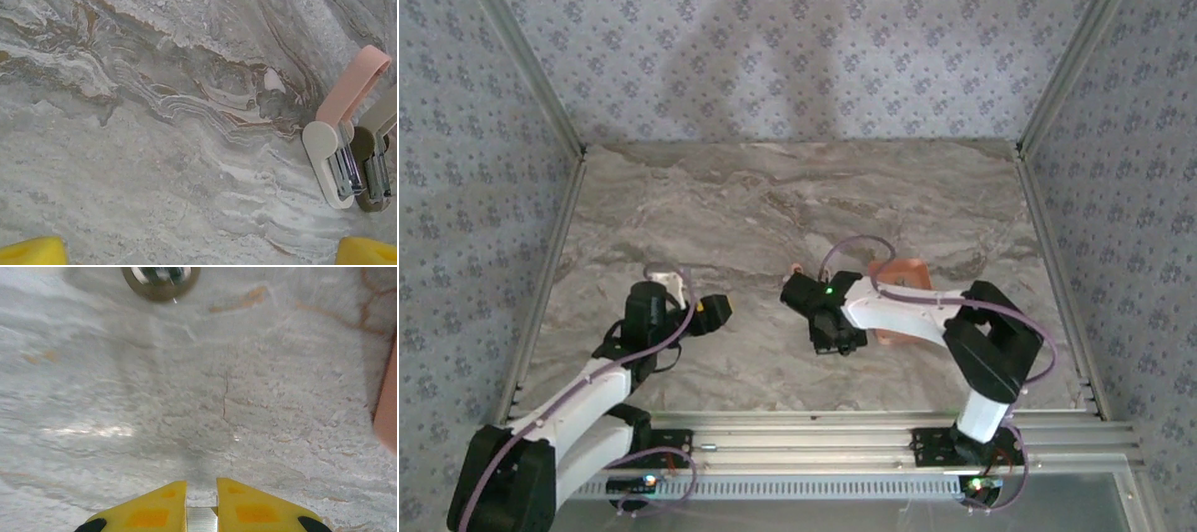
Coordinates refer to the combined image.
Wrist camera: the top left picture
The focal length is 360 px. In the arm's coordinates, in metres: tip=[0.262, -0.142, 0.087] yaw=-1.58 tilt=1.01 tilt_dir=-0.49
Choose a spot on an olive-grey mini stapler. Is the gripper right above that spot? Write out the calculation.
Olive-grey mini stapler: at (383, 142)
Spot straight below the gripper: (94, 263)
Gap right in the picture ≈ 0.210 m
Gap up in the picture ≈ 0.091 m
Picture right, in the arm's axes = (cos(yaw), sin(yaw)) = (cos(-1.58), sin(-1.58)) = (-0.009, -1.000)
Picture up, in the arm's axes = (-sin(yaw), cos(yaw)) = (1.000, -0.009)
Move = gap right · picture right + gap up · picture up = 0.210 · (-0.009, -1.000) + 0.091 · (1.000, -0.009) = (0.089, -0.211) m
Goal = tip + move = (0.262, -0.142) + (0.089, -0.211) = (0.351, -0.353) m
Distance to move = √(0.089² + (-0.211)²) = 0.229 m
Lined up (within 0.02 m)? 0.229 ≥ 0.02, so no
